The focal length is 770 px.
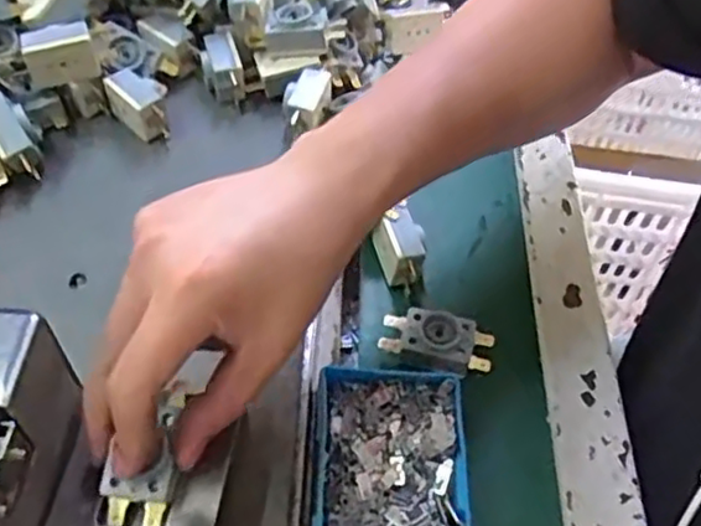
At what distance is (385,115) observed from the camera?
13.11 inches

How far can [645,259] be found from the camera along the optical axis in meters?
0.769

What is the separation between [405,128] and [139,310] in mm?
134

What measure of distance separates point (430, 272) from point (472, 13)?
0.152 m

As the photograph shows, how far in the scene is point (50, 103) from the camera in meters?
0.454

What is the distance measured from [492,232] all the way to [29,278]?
266 mm

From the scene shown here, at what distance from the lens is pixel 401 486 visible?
36.0cm

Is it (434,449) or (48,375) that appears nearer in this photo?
(48,375)

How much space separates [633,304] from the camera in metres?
0.827

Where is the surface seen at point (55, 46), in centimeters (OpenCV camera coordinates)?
(-16.6, -12.2, 43.6)

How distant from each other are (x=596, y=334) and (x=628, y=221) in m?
0.341

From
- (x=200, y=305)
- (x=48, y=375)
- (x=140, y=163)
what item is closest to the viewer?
(x=200, y=305)

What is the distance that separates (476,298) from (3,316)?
0.257 metres

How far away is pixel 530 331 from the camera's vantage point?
1.399ft

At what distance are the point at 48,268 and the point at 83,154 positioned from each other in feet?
0.268

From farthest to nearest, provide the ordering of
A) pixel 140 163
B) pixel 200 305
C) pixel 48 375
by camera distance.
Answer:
pixel 140 163, pixel 48 375, pixel 200 305

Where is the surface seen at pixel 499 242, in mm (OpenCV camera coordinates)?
(92, -13, 470)

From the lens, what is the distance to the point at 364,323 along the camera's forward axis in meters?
0.440

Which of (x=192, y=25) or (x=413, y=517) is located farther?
(x=192, y=25)

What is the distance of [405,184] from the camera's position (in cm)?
33.3

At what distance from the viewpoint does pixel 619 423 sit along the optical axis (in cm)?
39.3

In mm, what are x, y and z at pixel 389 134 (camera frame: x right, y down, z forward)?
(17, -54, 324)
